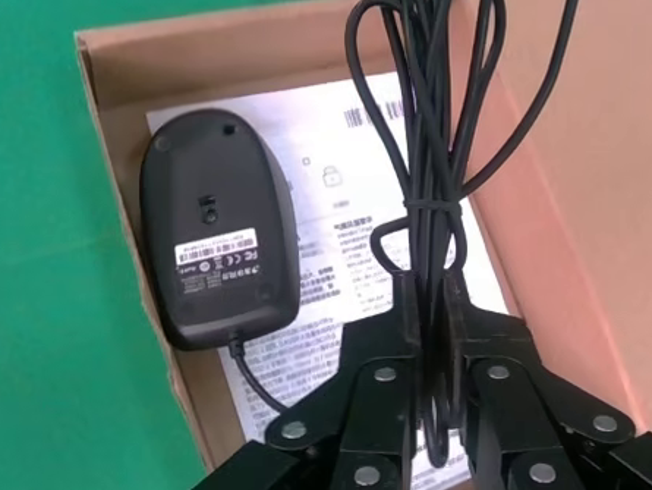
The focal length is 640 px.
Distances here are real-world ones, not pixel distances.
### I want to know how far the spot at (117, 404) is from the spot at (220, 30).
Roughly 16.1 cm.

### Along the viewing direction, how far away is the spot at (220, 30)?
Depth: 27.7 cm.

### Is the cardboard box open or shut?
Open

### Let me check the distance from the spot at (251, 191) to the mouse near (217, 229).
Close to 2.2 cm.

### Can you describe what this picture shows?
A black gripper holds a bundled black cable above an open cardboard box containing an upside-down computer mouse and a printed sheet of paper, all on a green surface.

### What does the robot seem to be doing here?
It seems to be packing a wired mouse into a box or taking it out.

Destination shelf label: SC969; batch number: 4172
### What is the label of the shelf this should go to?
It should go to the shelf labelled SC969.

